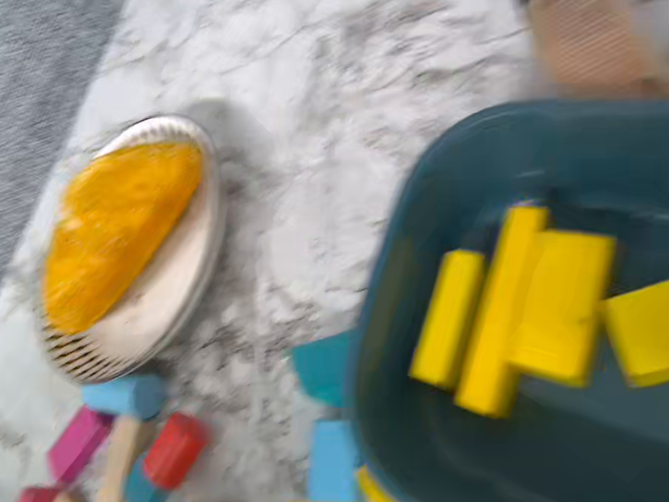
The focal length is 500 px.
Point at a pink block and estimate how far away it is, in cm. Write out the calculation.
Location: (88, 429)
Edge pixels: (54, 477), (100, 413)
Span in pixels = √((100 - 54)² + (477 - 413)²) = 79 px
Real span ≈ 6.5 cm
Distance from the camera = focal length · real span / span in pixels = 500 · 6.5 / 79 = 41.1 cm
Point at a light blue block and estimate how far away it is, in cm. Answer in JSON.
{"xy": [133, 394], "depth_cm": 35.5}
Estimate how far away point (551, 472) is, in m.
0.226
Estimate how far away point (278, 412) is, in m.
0.319
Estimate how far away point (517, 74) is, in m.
0.298
